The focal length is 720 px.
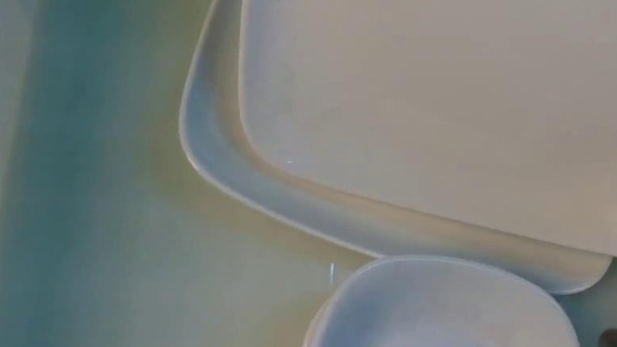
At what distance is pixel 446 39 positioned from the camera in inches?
14.90

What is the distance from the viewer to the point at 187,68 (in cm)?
38.0

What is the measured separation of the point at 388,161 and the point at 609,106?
124 mm

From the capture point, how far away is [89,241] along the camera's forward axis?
0.35 metres

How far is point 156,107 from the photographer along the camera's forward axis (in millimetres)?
374

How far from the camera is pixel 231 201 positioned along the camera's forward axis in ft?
1.19

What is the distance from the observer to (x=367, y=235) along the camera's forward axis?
356 millimetres

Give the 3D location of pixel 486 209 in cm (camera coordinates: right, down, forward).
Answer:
(9.2, 1.9, 36.8)

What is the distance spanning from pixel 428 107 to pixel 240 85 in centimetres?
9.8

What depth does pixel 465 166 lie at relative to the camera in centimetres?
37.4

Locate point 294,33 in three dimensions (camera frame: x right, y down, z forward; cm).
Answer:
(-0.7, -7.3, 38.2)

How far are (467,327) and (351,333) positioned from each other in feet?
0.19

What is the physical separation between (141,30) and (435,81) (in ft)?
0.51

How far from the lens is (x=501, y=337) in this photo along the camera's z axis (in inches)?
13.18

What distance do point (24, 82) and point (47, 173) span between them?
4.8cm

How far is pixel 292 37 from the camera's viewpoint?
381 mm

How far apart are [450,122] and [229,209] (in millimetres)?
123

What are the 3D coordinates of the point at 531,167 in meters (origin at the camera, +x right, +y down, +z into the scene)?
(0.119, -0.003, 0.376)
